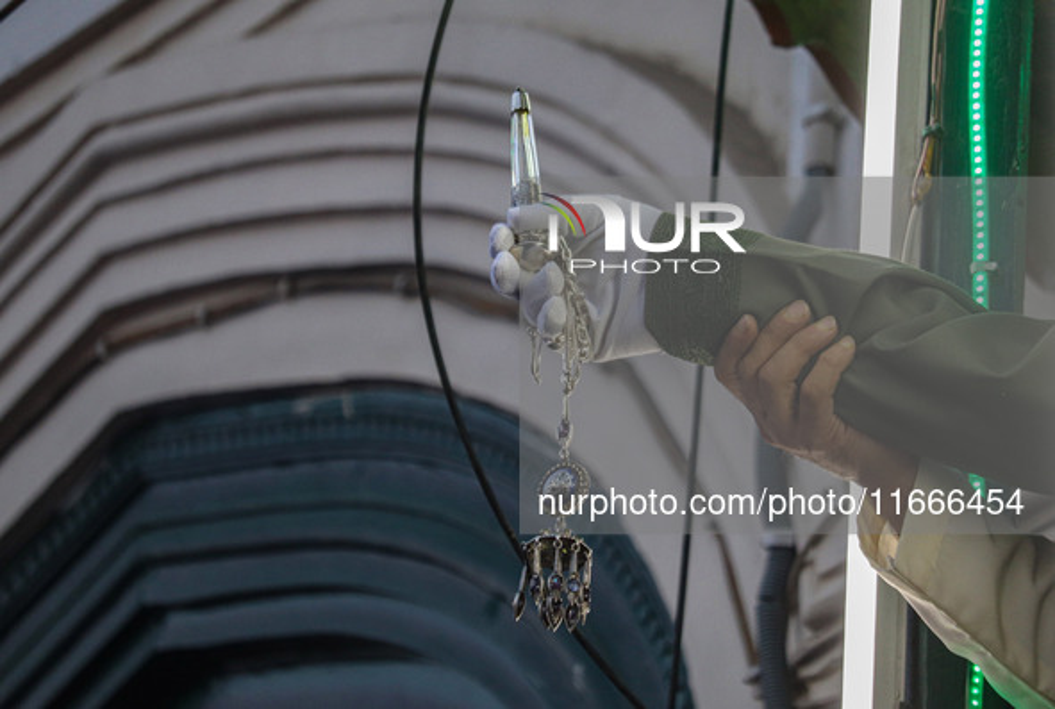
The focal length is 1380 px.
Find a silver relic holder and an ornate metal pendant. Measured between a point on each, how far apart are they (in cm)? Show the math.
Silver relic holder: at (563, 479), depth ≈ 89.0 cm
Ornate metal pendant: at (556, 579), depth ≈ 84.7 cm
Gap in the image plane ≈ 5.8 cm
Depth gap = 89.0 - 84.7 = 4.3 cm
Distance = sqrt(gap in the image plane^2 + depth gap^2) = sqrt(5.8^2 + 4.3^2) = 7.2 cm
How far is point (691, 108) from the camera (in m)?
0.995
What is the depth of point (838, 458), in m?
0.865
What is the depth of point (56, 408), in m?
1.053
